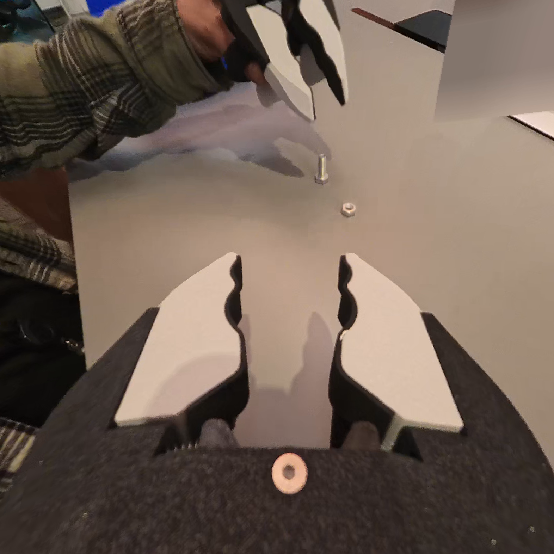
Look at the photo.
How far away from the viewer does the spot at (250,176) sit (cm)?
33.8cm

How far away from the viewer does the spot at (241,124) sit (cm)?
39.9cm

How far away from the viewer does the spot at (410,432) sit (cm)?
5.9cm

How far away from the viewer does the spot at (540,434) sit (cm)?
16.9cm

